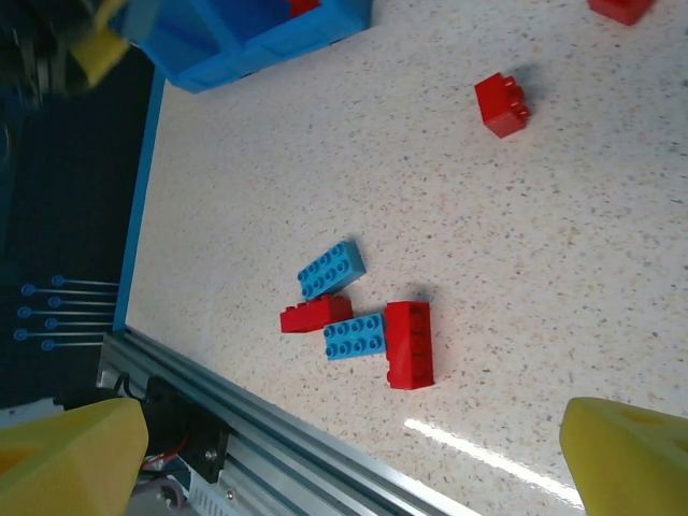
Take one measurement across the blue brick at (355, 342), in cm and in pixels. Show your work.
Physical span ~ 3.0 cm
Edge pixels: (352, 319), (357, 356)
Span in the image = sqrt((357 - 352)**2 + (356 - 319)**2) = 37 px
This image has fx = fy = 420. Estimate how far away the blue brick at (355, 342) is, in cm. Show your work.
Depth = focal length * physical span / span in the image = 420 * 3.0 / 37 = 34.1 cm
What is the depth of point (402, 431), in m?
0.33
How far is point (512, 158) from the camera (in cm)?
30.0
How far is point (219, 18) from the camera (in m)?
0.43
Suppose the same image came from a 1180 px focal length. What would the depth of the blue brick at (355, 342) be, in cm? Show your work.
Depth = focal length * physical span / span in the image = 1180 * 3.0 / 37 = 95.7 cm
